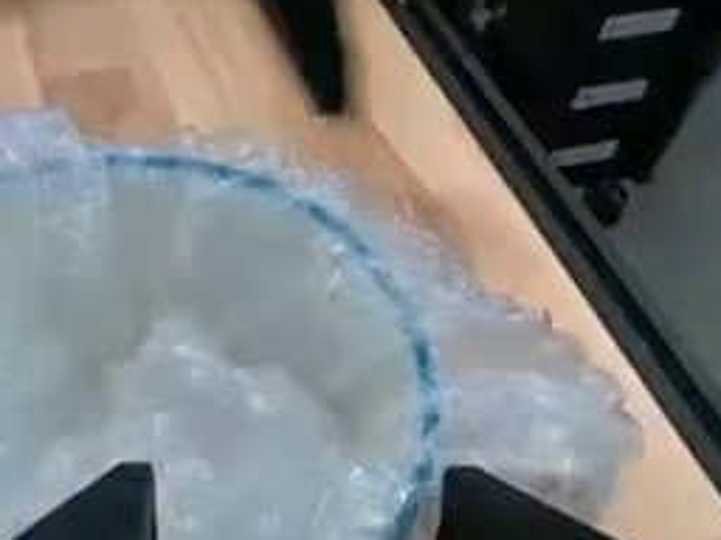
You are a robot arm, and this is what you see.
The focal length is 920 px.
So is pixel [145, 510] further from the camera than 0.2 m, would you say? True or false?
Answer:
false
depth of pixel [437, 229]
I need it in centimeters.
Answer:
29.2 cm
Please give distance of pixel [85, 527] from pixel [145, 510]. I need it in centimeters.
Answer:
1.0 cm
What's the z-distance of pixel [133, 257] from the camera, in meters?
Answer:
0.140 m
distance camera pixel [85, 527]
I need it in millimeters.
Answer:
79 mm
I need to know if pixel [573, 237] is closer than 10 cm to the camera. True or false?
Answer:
false
